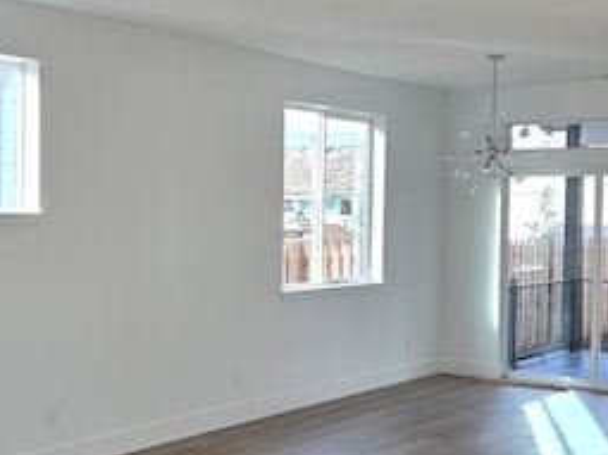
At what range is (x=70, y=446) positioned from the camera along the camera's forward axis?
18.3ft

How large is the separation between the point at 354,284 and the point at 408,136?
1442mm

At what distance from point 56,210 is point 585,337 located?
492 cm

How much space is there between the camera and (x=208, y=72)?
646cm

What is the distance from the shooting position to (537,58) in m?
7.00

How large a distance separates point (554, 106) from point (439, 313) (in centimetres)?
209

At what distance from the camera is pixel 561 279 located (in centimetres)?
856

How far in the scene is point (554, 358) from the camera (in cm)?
873

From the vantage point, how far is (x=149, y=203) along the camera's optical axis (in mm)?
6067

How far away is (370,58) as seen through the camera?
7.10 metres

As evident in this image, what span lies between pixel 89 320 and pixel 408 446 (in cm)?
214

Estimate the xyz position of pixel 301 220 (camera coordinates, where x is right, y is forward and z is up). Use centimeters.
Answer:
(-2, 754, 5)

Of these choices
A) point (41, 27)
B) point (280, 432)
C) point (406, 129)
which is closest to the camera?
point (41, 27)

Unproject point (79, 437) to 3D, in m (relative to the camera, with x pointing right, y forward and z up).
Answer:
(-1.27, 5.65, -1.18)

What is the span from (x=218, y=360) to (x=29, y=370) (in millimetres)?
1594

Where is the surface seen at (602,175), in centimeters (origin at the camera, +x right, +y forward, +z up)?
(241, 829, 42)

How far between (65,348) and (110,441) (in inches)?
26.4

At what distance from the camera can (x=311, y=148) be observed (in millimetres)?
7646

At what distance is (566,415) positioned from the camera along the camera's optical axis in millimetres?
7378

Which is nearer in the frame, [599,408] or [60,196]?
[60,196]

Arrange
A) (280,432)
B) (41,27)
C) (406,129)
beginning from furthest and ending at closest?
(406,129) → (280,432) → (41,27)

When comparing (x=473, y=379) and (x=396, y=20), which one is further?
(x=473, y=379)

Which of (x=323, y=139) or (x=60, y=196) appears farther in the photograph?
(x=323, y=139)
